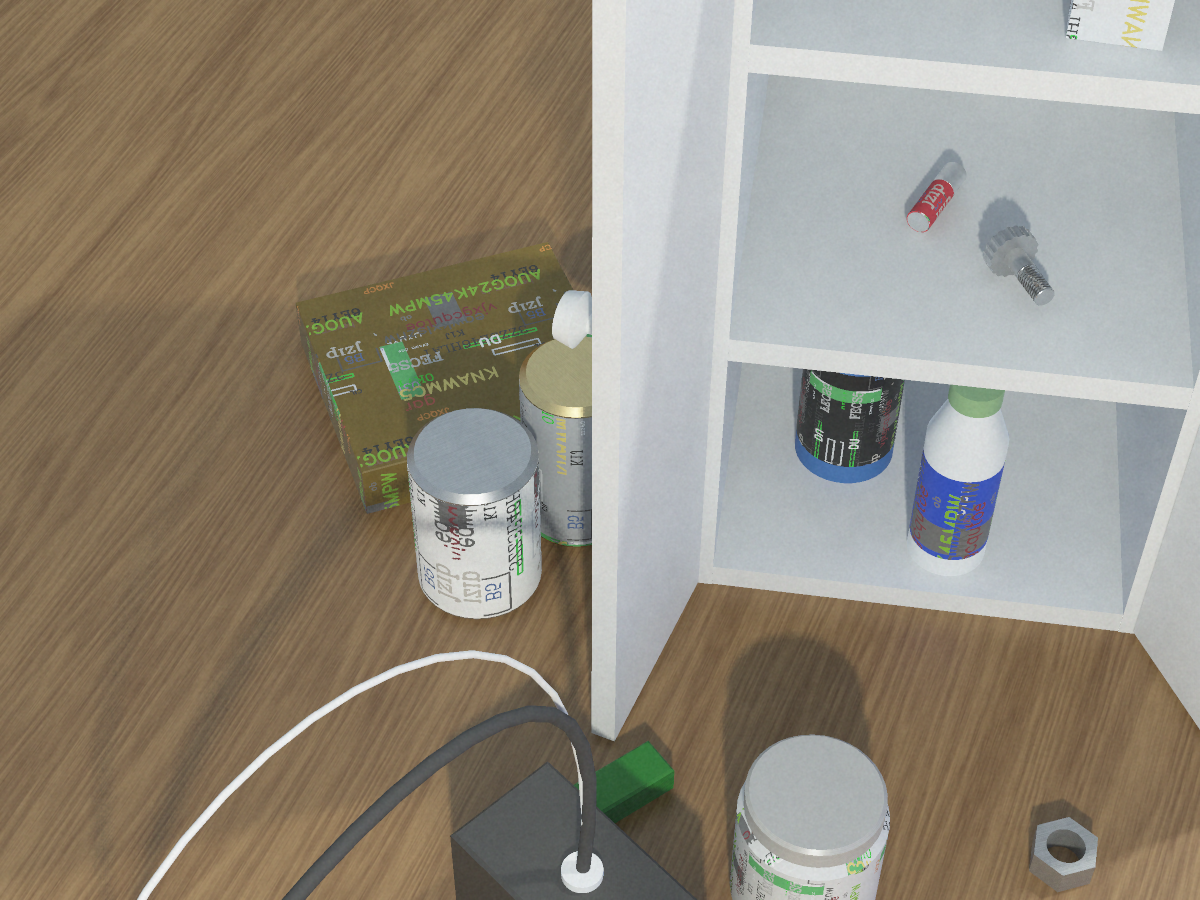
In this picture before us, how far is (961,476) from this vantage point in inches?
44.71

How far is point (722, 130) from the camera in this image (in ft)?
3.138

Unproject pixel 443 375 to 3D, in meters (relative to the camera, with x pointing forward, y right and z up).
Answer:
(1.279, -0.099, 0.047)

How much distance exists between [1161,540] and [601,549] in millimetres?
331

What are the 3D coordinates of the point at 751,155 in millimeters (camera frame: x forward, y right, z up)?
(1089, 81, 158)

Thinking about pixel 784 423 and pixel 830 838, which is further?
pixel 784 423

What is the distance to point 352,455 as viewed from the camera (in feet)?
4.082

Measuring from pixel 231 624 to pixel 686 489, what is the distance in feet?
0.945

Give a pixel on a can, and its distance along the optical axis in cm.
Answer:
[476, 512], 112.1 cm

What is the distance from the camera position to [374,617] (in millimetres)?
1197

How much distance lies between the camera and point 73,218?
143.8 cm

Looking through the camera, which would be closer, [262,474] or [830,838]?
[830,838]

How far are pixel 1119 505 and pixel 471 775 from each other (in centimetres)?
43.0

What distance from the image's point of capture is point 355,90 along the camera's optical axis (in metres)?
1.540

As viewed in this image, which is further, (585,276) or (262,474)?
(585,276)

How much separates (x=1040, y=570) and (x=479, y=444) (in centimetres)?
34.3

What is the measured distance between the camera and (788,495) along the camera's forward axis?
1.242 metres

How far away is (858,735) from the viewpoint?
114.1cm

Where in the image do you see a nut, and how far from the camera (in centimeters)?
(1067, 839), 108.6 centimeters
